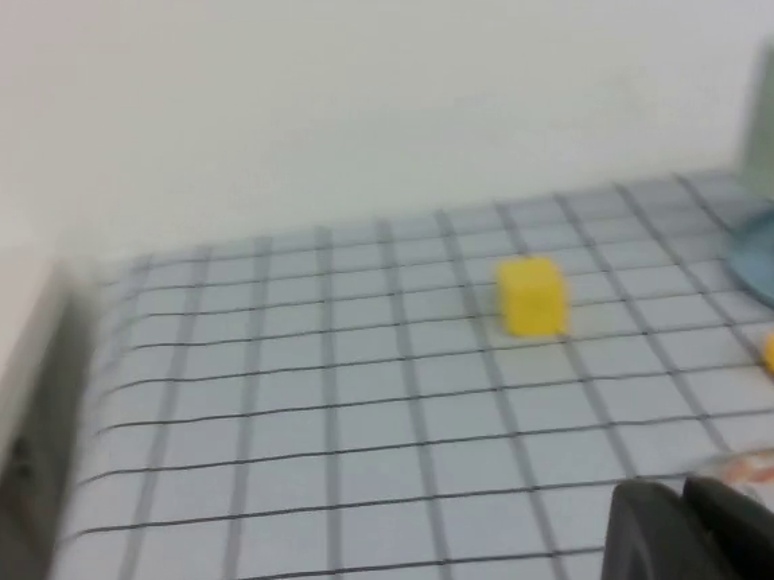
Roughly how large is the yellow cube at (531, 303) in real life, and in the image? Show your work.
Actual size ≈ 4.8 cm
Endpoints: (530, 259), (533, 334)
Size in pixels = √((533 - 530)² + (334 - 259)²) = 75 px
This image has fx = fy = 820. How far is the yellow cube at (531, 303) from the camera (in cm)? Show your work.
Distance = focal length · actual size / size in pixels = 820 · 4.8 / 75 = 52.5 cm
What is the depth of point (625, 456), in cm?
41.9
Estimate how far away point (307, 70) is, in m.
0.634
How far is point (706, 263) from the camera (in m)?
0.580
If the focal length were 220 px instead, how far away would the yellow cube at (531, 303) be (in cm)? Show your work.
Distance = focal length · actual size / size in pixels = 220 · 4.8 / 75 = 14.1 cm
